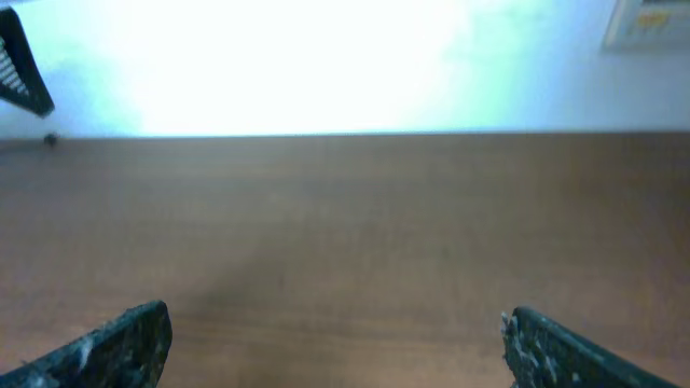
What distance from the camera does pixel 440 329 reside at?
0.307 m

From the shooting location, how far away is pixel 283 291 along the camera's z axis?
0.351m

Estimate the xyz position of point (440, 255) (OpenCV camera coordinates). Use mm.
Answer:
(107, 68, 379)

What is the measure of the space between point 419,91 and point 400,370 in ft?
1.470

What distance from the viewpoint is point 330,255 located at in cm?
38.9

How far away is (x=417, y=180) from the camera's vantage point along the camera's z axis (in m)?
0.501

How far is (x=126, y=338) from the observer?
0.246 feet

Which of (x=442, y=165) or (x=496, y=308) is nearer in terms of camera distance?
(x=496, y=308)

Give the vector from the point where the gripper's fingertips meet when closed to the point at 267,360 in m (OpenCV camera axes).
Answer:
(-0.062, 0.105, 0.197)

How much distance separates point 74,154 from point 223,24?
0.371m

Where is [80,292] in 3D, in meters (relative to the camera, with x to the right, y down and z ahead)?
(-0.275, 0.104, 0.365)

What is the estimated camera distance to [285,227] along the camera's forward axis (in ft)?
1.417

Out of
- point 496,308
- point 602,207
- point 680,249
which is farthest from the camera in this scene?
point 602,207

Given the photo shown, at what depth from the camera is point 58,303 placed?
0.355 metres

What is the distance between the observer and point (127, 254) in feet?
1.340

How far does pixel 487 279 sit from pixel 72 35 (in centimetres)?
74.0

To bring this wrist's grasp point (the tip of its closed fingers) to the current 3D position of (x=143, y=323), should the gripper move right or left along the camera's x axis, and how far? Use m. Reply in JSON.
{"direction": "left", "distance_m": 0.046}

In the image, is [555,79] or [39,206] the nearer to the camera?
[39,206]

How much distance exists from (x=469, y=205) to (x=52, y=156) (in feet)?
2.375

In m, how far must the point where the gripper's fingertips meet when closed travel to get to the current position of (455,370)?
0.229

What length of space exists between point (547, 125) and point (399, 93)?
10.32 inches

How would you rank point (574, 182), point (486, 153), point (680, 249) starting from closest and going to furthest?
point (680, 249) < point (574, 182) < point (486, 153)

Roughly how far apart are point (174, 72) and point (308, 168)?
305 millimetres

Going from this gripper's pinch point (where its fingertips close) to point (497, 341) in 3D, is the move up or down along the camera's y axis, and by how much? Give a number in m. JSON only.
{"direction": "down", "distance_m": 0.090}

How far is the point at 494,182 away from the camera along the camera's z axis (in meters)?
0.485

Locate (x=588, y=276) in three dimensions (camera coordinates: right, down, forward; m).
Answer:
(0.245, 0.082, 0.344)

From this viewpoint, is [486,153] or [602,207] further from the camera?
[486,153]
